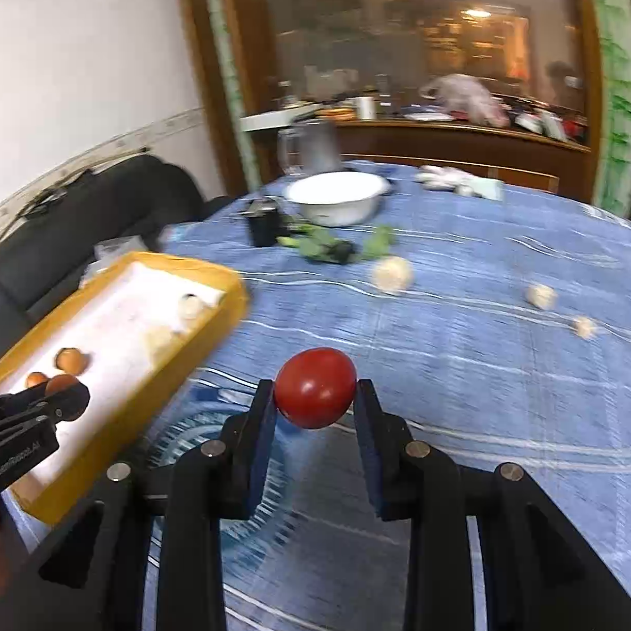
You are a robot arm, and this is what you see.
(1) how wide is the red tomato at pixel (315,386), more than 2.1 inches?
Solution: no
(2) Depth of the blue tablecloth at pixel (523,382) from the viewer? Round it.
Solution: Depth: 9 inches.
